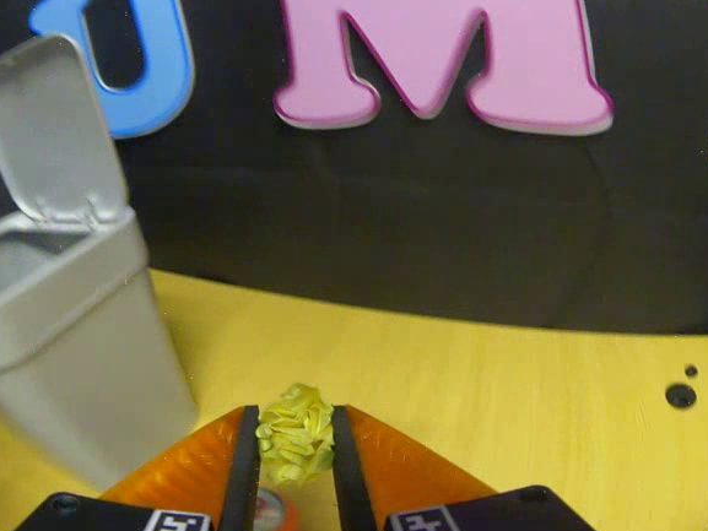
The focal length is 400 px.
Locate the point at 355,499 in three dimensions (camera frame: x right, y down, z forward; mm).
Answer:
(4, 67, 83)

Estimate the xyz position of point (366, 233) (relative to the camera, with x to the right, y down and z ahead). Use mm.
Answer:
(17, -47, 515)

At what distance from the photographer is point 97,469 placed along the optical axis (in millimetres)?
252

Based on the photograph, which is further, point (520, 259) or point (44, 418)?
point (520, 259)

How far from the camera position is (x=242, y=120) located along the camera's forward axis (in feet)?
1.442

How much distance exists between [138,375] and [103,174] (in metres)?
0.206

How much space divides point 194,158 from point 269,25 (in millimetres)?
237

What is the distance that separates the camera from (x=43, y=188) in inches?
11.88

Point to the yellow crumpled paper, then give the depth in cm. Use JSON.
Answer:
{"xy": [293, 434], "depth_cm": 12.4}

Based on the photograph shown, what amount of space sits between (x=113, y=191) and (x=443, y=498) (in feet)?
1.124

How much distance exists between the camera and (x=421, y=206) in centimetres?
46.6

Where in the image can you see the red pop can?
(274,525)

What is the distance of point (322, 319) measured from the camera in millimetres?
601

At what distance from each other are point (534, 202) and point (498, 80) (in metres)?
0.163

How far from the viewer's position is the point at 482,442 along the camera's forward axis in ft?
1.292

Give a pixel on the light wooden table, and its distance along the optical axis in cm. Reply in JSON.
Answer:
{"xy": [529, 407], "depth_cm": 43.0}

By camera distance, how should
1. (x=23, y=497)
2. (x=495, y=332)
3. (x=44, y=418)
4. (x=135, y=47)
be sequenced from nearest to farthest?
(x=44, y=418) < (x=23, y=497) < (x=135, y=47) < (x=495, y=332)

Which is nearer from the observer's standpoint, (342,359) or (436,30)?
(436,30)

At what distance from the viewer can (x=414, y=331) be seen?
0.572m

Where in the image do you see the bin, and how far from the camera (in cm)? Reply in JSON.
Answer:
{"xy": [64, 334], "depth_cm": 21.3}

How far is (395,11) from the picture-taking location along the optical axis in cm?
31.8
